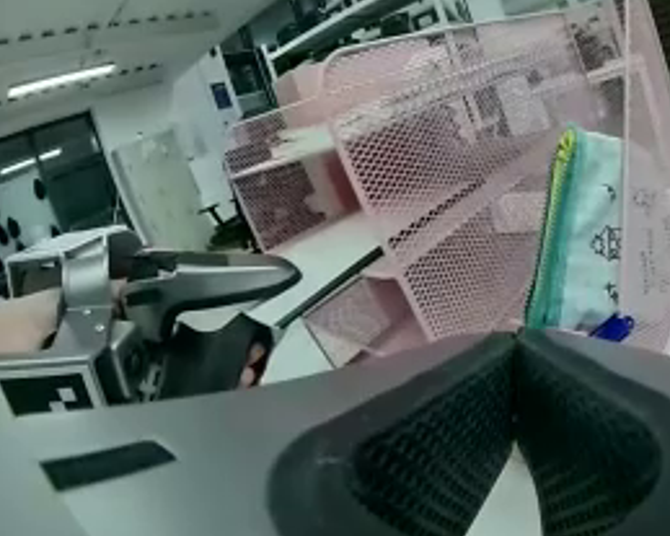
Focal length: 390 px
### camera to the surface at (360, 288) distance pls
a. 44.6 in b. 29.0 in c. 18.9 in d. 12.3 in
c.

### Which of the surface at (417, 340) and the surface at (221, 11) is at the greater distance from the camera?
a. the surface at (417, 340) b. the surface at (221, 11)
b.

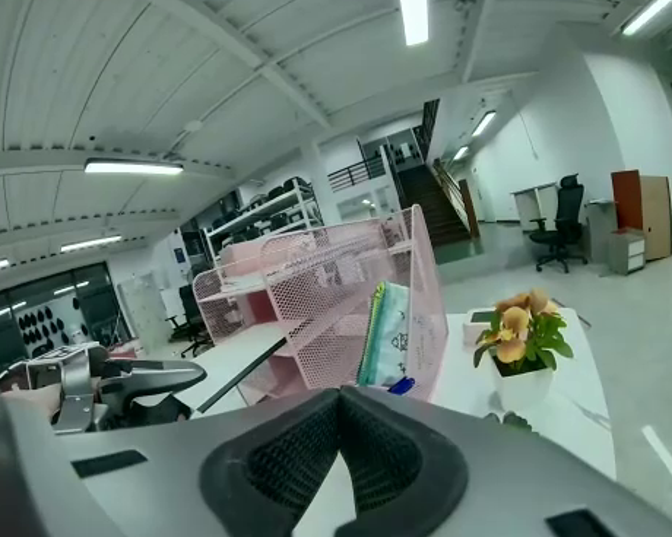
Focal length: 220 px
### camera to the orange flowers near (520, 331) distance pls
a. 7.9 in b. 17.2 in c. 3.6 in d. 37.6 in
a.

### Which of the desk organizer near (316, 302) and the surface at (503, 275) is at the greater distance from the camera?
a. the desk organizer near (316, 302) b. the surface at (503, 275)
b.

